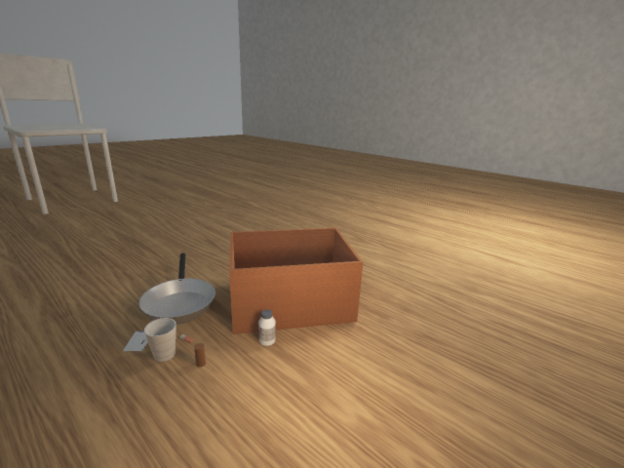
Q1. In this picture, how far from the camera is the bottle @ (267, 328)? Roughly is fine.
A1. roughly 98cm

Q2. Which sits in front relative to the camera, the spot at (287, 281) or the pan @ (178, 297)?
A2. the spot at (287, 281)

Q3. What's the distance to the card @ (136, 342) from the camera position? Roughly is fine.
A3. roughly 99cm

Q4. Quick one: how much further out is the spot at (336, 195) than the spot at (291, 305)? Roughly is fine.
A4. roughly 154cm

